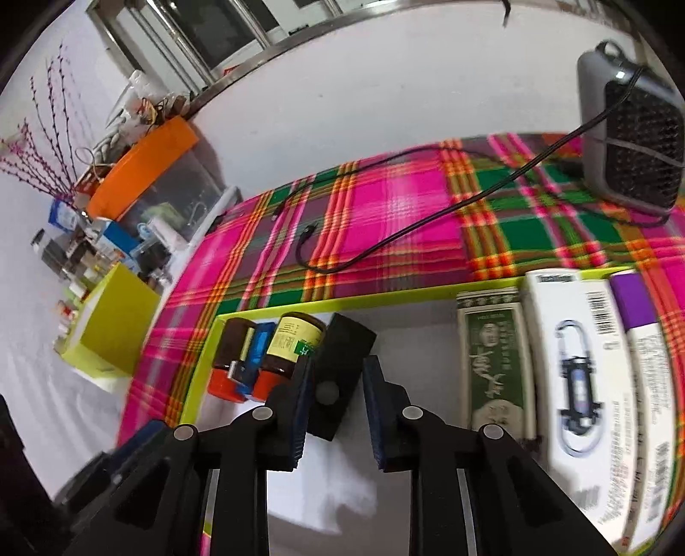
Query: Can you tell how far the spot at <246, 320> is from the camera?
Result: 7.1 inches.
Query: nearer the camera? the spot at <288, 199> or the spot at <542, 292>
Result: The spot at <542, 292> is in front.
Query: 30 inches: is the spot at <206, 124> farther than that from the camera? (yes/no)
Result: No
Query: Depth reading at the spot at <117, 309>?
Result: I'd estimate 10.9 inches.
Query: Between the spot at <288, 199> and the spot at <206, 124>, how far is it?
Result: That's roughly 13.3 inches.
